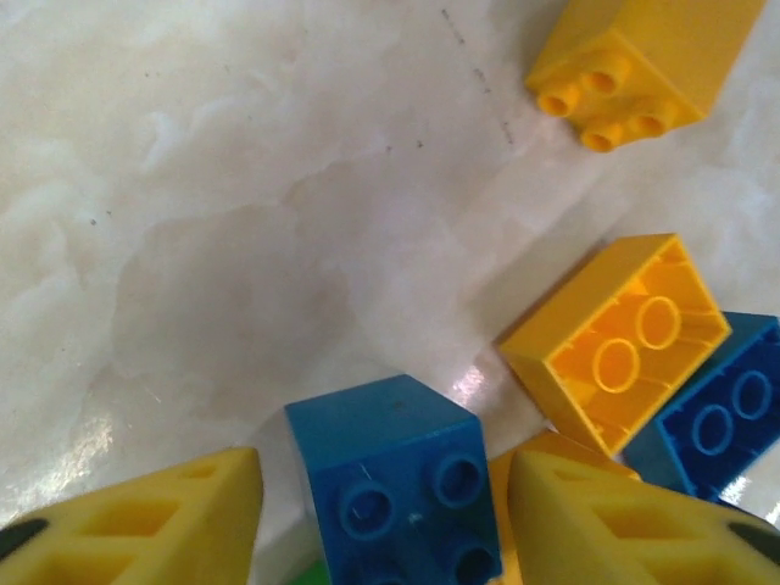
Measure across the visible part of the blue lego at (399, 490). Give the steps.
Physical span ≈ 2.9 cm
Edge pixels: (315, 513), (486, 467)
Span in the image = √((486 - 315)² + (513 - 467)²) = 177 px
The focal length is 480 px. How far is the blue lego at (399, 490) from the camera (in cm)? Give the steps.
Distance = focal length × physical span / span in the image = 480 × 2.9 / 177 = 7.9 cm
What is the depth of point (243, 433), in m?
0.11
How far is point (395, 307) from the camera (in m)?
0.12
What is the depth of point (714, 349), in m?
0.13
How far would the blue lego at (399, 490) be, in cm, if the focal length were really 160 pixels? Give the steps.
Distance = focal length × physical span / span in the image = 160 × 2.9 / 177 = 2.6 cm
